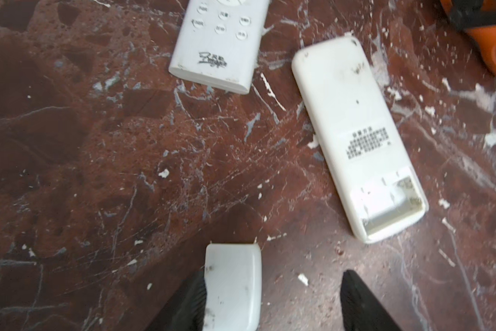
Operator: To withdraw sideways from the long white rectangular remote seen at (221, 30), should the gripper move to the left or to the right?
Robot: right
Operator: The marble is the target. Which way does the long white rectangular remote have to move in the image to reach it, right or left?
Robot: left
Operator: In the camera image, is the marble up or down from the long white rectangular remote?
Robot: down
